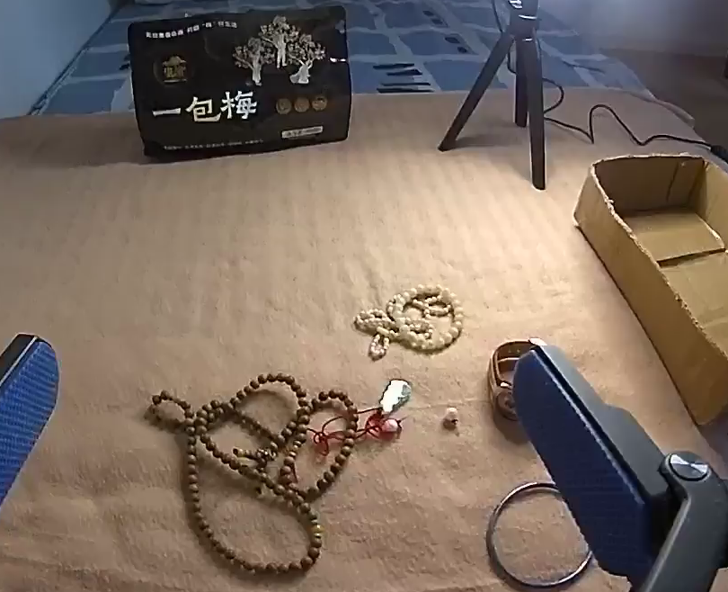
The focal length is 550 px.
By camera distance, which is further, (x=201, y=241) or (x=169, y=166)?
(x=169, y=166)

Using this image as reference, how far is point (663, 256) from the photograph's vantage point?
0.47 m

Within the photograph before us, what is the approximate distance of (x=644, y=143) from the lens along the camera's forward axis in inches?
25.41

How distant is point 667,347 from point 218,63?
0.50 metres

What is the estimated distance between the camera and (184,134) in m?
0.55

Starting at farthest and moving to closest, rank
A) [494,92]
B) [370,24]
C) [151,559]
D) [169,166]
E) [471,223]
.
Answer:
[370,24], [494,92], [169,166], [471,223], [151,559]

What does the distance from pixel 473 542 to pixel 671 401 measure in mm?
188

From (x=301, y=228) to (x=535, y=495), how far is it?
12.01 inches

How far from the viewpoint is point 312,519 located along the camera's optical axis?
0.31 metres

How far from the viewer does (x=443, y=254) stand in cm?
48.2

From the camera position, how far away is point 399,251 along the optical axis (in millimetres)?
481

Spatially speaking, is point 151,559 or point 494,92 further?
point 494,92

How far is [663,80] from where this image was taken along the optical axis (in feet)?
5.46

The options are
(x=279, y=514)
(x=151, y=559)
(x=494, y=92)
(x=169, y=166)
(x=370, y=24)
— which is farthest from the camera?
(x=370, y=24)

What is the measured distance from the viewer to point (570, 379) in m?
0.10

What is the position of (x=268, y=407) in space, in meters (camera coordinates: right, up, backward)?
(-0.062, -0.076, -0.364)

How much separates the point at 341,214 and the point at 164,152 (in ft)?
0.71

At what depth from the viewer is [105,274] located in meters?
0.44

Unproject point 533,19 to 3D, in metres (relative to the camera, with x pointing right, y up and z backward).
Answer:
(0.184, 0.272, -0.500)

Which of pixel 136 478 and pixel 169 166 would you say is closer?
pixel 136 478

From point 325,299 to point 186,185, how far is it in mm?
213

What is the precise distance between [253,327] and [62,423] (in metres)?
0.16

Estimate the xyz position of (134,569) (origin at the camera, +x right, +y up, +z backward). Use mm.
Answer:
(-122, -164, -272)
